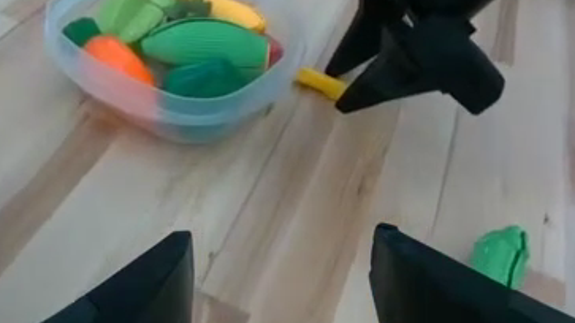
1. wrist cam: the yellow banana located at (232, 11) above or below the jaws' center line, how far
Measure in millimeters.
29 mm up
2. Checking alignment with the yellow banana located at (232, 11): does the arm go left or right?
Left
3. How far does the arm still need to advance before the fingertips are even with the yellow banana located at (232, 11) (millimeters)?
Roughly 320 mm
